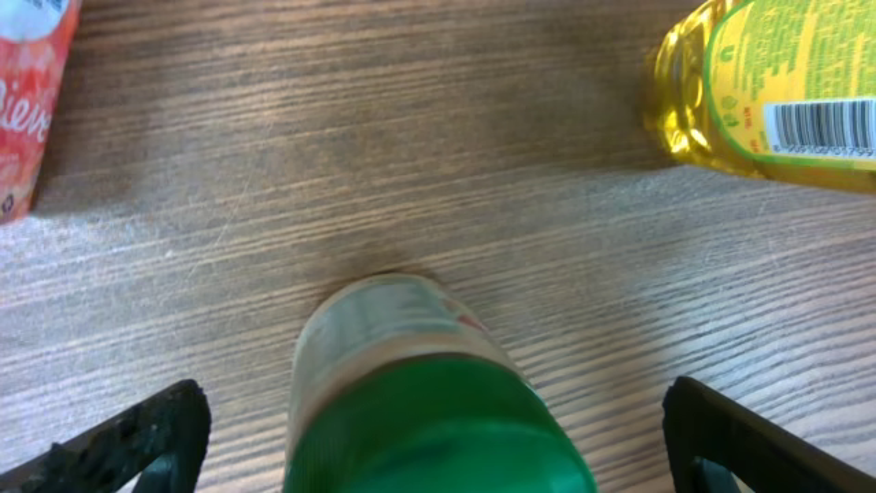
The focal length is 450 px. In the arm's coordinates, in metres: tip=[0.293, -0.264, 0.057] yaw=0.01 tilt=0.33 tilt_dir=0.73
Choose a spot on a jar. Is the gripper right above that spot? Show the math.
Jar: at (438, 403)
Spot straight below the gripper: (434, 404)
Offset right in the picture ≈ -0.001 m
Offset up in the picture ≈ 0.007 m
Picture right, in the arm's axes = (cos(yaw), sin(yaw)) = (cos(0.01), sin(0.01)) = (1.000, 0.010)
Picture up, in the arm's axes = (-sin(yaw), cos(yaw)) = (-0.010, 1.000)
Move = offset right × picture right + offset up × picture up = -0.001 × (1.000, 0.010) + 0.007 × (-0.010, 1.000) = (-0.001, 0.007) m
Target = tip + move = (0.293, -0.264) + (-0.001, 0.007) = (0.292, -0.257) m
Distance to move = √((-0.001)² + 0.007²) = 0.007 m
Lined up (within 0.02 m)? 0.007 < 0.02, so yes
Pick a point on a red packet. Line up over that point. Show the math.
Red packet: at (28, 95)
Spot straight below the gripper: (434, 404)
Offset right in the picture ≈ -0.085 m
Offset up in the picture ≈ 0.064 m
Picture right, in the arm's axes = (cos(yaw), sin(yaw)) = (cos(0.01), sin(0.01)) = (1.000, 0.010)
Picture up, in the arm's axes = (-sin(yaw), cos(yaw)) = (-0.010, 1.000)
Move = offset right × picture right + offset up × picture up = -0.085 × (1.000, 0.010) + 0.064 × (-0.010, 1.000) = (-0.086, 0.063) m
Target = tip + move = (0.293, -0.264) + (-0.086, 0.063) = (0.207, -0.201) m
Distance to move = √((-0.086)² + 0.063²) = 0.107 m
Already lined up (within 0.02 m)? 0.107 ≥ 0.02, so no
